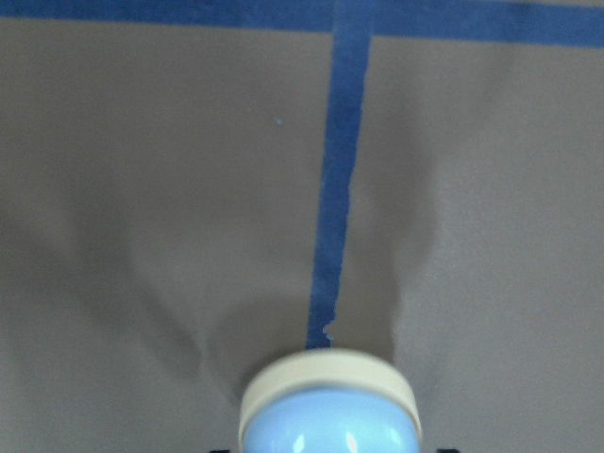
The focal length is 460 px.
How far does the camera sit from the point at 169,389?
7.40 inches

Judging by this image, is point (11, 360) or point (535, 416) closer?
point (11, 360)

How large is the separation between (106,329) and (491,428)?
168mm

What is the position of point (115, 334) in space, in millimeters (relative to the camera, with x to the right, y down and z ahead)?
(-86, 41, 174)

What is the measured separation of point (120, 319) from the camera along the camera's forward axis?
171 millimetres

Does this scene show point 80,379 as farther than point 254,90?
Yes

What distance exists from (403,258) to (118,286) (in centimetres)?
10.2

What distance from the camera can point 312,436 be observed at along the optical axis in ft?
0.48

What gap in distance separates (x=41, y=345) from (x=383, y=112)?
0.507ft

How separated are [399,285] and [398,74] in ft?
0.24

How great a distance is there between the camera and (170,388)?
0.616ft

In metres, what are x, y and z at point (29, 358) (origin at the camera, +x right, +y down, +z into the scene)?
(-0.121, 0.051, 0.177)

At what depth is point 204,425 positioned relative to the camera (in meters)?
0.20

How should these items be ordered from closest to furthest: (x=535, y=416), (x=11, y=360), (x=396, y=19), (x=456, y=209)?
1. (x=396, y=19)
2. (x=456, y=209)
3. (x=11, y=360)
4. (x=535, y=416)

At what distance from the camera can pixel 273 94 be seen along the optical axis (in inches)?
5.31

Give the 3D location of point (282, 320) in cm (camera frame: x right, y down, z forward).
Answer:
(-2.3, 3.5, 17.4)

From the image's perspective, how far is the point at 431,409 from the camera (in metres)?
0.20

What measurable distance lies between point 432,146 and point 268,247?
6.4cm

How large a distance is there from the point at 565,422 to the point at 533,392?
0.090 feet

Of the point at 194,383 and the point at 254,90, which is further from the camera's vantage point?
the point at 194,383

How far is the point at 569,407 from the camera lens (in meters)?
0.20

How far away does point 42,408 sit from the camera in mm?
189

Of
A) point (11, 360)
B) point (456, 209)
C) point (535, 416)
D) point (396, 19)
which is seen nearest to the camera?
point (396, 19)
